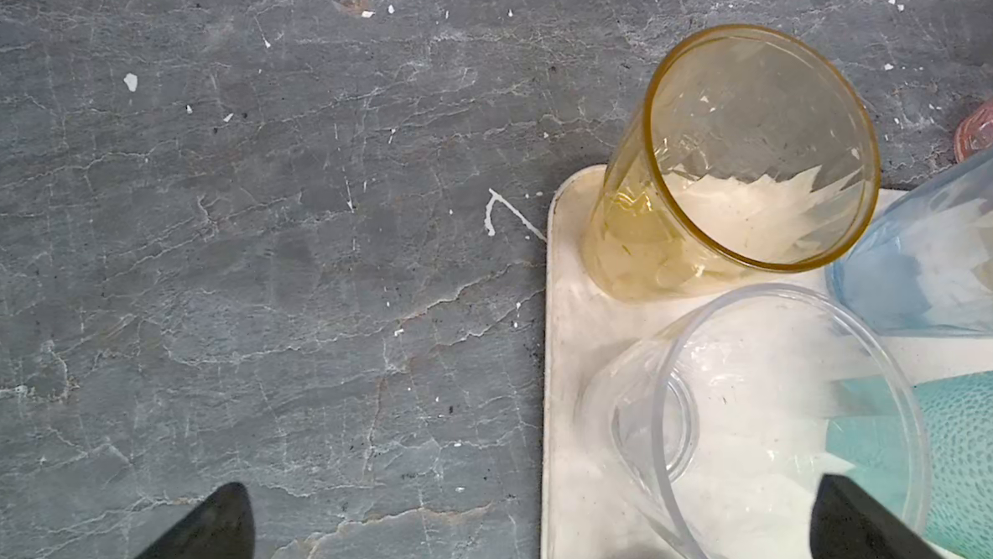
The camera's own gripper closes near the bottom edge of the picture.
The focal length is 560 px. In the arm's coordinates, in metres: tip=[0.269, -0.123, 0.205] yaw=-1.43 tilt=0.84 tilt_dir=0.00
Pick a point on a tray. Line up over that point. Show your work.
Tray: at (600, 540)
Where the gripper would land: (465, 464)
Offset right in the picture ≈ 0.065 m
Offset up in the picture ≈ -0.031 m
Picture right, in the arm's axes = (cos(yaw), sin(yaw)) = (cos(-1.43), sin(-1.43)) = (0.140, -0.990)
Picture up, in the arm's axes = (-sin(yaw), cos(yaw)) = (0.990, 0.140)
Move = offset right × picture right + offset up × picture up = 0.065 × (0.140, -0.990) + (-0.031) × (0.990, 0.140) = (-0.022, -0.069) m
Goal = tip + move = (0.269, -0.123) + (-0.022, -0.069) = (0.247, -0.192) m
Length of the move = √((-0.022)² + (-0.069)²) = 0.072 m
Lined up before the move (within 0.02 m)? 0.072 ≥ 0.02, so no
